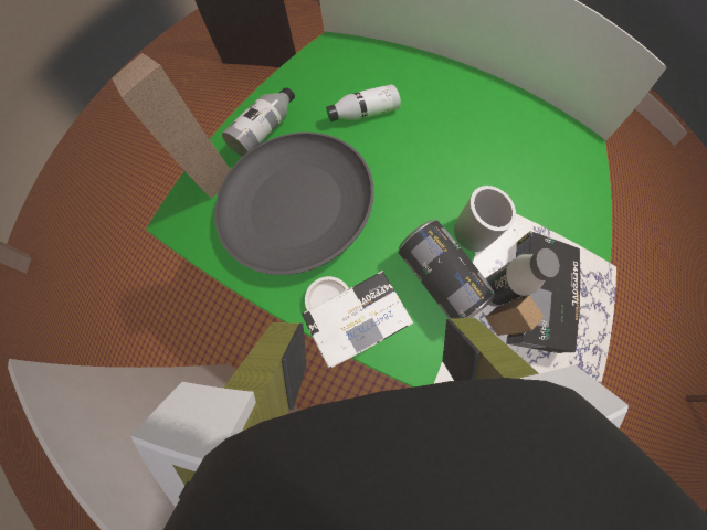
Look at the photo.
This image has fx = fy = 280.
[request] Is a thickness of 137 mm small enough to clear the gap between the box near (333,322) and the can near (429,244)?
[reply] no
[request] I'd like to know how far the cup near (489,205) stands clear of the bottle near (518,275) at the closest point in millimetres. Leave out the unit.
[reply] 37
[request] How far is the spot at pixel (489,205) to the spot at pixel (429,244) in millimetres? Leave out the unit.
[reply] 124
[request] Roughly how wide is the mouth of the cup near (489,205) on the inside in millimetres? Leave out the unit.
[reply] 54
